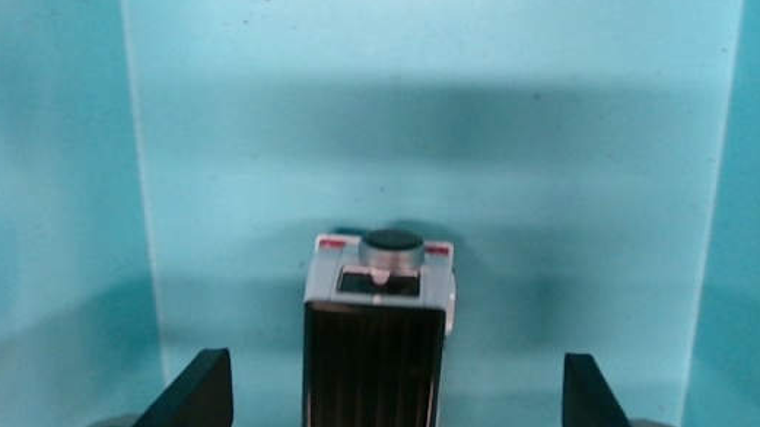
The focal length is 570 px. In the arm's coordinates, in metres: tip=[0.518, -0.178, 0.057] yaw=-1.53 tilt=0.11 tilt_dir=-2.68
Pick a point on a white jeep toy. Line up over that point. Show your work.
White jeep toy: at (375, 370)
Where the gripper would land: (402, 354)
Gap right in the image: about -0.008 m
Gap up in the image: about -0.006 m
Image right, in the arm's axes = (cos(yaw), sin(yaw)) = (cos(-1.53), sin(-1.53)) = (0.041, -0.999)
Image up, in the arm's axes = (-sin(yaw), cos(yaw)) = (0.999, 0.041)
Move = gap right * image right + gap up * image up = -0.008 * (0.041, -0.999) + (-0.006) * (0.999, 0.041) = (-0.006, 0.008) m
Goal = tip + move = (0.518, -0.178) + (-0.006, 0.008) = (0.512, -0.170) m
Length of the move = sqrt((-0.006)^2 + 0.008^2) = 0.010 m
Lined up already (within 0.02 m)? 0.010 < 0.02, so yes
